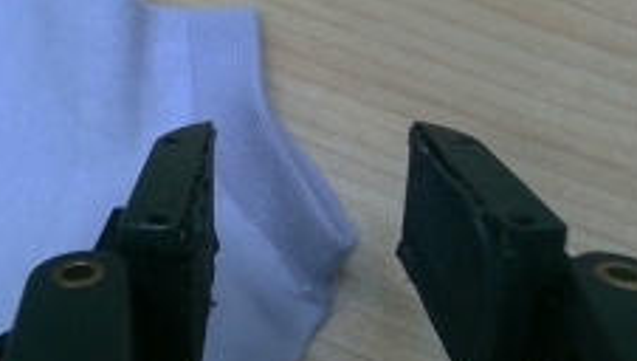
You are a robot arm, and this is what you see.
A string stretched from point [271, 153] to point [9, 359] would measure 79 mm.
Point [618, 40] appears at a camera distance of 149 mm.
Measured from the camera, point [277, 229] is 126 mm away.
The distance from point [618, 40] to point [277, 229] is 93 mm.
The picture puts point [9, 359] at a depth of 55 mm.
